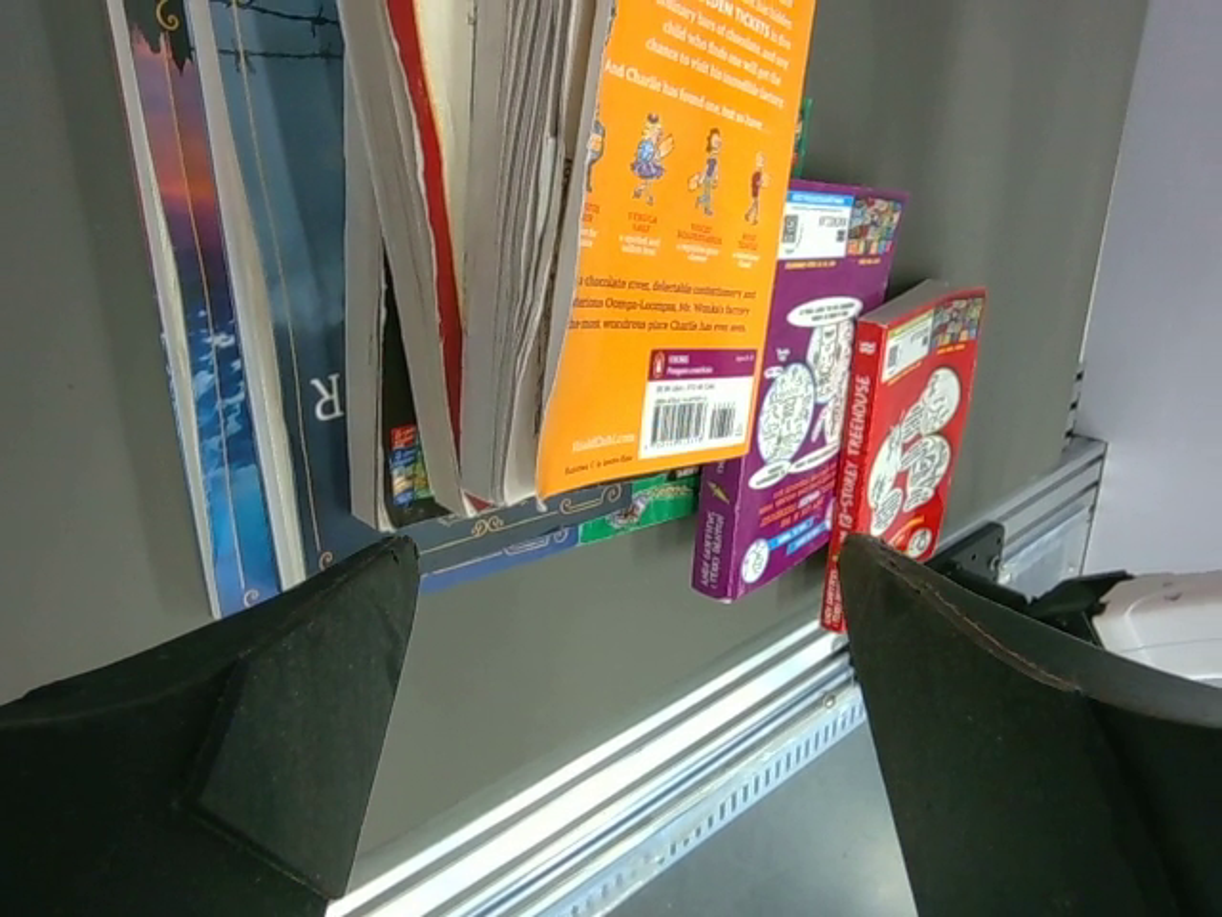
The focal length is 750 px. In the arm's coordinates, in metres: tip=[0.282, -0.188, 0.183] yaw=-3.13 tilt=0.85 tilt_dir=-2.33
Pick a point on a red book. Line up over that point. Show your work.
Red book: at (913, 354)
Where the gripper would land: (449, 461)
Error right in the picture: about 0.307 m
Error up in the picture: about -0.008 m, ignoring height (the point only appears above the landing spot because of the viewpoint)
Picture right, in the arm's axes = (cos(yaw), sin(yaw)) = (cos(-3.13), sin(-3.13)) = (-1.000, -0.012)
Picture up, in the arm's axes = (-sin(yaw), cos(yaw)) = (0.012, -1.000)
Move = error right * picture right + error up * picture up = 0.307 * (-1.000, -0.012) + (-0.008) * (0.012, -1.000) = (-0.307, 0.004) m
New position = tip + move = (0.282, -0.188) + (-0.307, 0.004) = (-0.025, -0.184) m
Distance to move = sqrt((-0.307)^2 + 0.004^2) = 0.307 m
Lined up to begin with (within 0.02 m)? 0.307 >= 0.02, so no
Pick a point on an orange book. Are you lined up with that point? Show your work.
Orange book: at (694, 90)
Where the gripper would land: (449, 461)
Error right in the picture: about 0.083 m
Error up in the picture: about 0.102 m
Picture right, in the arm's axes = (cos(yaw), sin(yaw)) = (cos(-3.13), sin(-3.13)) = (-1.000, -0.012)
Picture up, in the arm's axes = (-sin(yaw), cos(yaw)) = (0.012, -1.000)
Move = error right * picture right + error up * picture up = 0.083 * (-1.000, -0.012) + 0.102 * (0.012, -1.000) = (-0.082, -0.103) m
New position = tip + move = (0.282, -0.188) + (-0.082, -0.103) = (0.200, -0.291) m
Distance to move = sqrt((-0.082)^2 + (-0.103)^2) = 0.132 m
Lined up (within 0.02 m)? 0.132 >= 0.02, so no
